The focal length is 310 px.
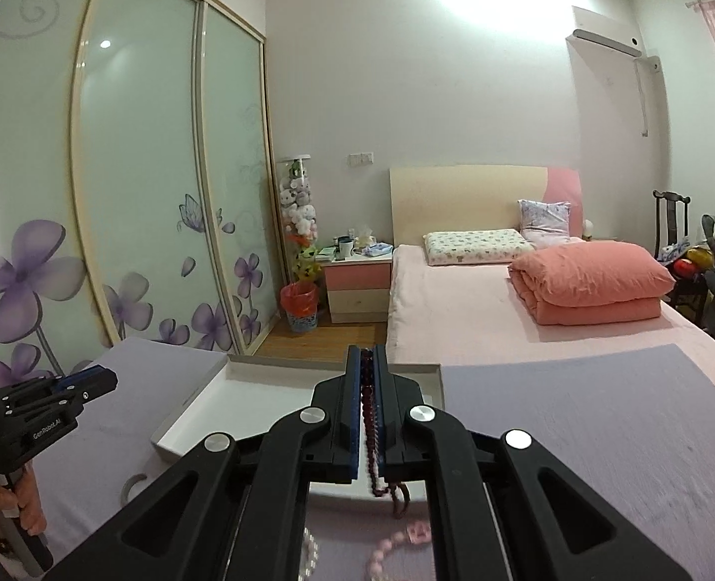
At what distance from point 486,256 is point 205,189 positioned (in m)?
1.603

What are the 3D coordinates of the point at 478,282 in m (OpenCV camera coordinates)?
(0.613, -0.038, 1.481)

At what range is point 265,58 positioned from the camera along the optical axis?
1872 mm

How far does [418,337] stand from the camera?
109.8 cm

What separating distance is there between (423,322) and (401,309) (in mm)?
147

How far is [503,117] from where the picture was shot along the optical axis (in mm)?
1801

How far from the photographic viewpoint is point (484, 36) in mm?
1572

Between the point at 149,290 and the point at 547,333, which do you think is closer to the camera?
the point at 547,333

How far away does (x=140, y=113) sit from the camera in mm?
901

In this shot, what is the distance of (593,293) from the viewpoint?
35.35 inches

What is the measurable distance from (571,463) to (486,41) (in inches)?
100.59

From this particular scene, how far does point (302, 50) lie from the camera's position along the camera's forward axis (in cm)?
182.3

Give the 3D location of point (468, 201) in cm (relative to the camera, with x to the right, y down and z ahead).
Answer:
(77.7, -62.1, 199.9)

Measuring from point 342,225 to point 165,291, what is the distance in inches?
55.80

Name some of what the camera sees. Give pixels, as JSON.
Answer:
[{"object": "dark bead necklace", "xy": [367, 416]}]

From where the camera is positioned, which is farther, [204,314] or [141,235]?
[204,314]

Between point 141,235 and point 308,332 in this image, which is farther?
point 308,332

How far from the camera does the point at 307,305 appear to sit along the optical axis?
6.682 feet
